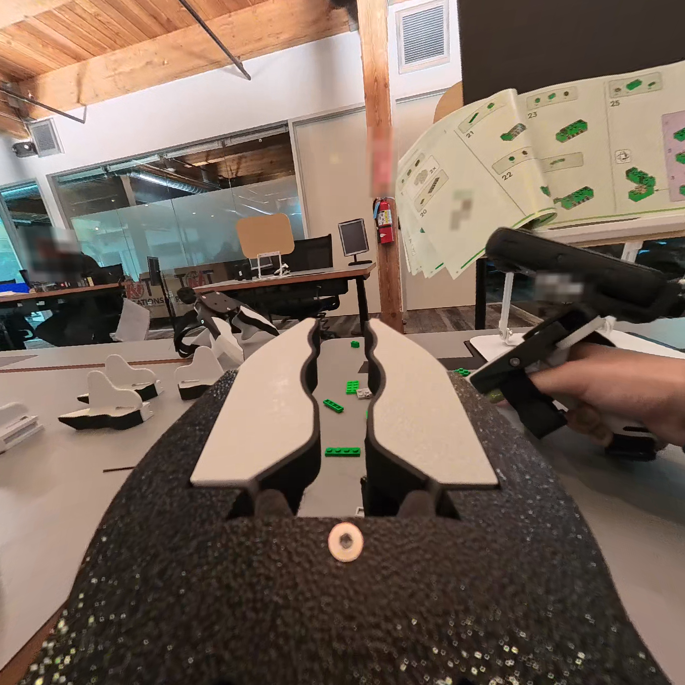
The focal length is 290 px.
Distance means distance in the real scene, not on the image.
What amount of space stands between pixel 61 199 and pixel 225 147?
2.784 meters

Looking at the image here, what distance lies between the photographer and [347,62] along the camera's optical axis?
10.149ft

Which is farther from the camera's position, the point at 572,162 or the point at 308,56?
the point at 308,56

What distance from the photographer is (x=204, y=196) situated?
12.822 ft

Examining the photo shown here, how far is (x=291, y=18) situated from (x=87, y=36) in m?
2.277

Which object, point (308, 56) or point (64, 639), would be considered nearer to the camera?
point (64, 639)

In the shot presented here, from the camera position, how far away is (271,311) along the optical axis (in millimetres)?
2358

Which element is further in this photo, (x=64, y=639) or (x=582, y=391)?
(x=582, y=391)

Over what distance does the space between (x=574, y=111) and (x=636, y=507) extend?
432mm

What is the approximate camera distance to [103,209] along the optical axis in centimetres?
424.0

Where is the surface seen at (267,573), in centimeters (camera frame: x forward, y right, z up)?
(4.6, -1.2, -3.7)

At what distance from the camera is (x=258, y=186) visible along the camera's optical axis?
375.4 centimetres

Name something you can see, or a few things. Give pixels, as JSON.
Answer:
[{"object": "instruction booklet", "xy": [537, 155]}]

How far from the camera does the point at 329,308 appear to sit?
257.6cm

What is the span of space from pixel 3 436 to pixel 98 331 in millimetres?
2983

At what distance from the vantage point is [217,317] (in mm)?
460

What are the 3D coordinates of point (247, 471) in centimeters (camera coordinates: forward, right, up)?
(6.4, -2.1, -2.9)

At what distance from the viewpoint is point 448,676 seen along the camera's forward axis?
3.7 cm
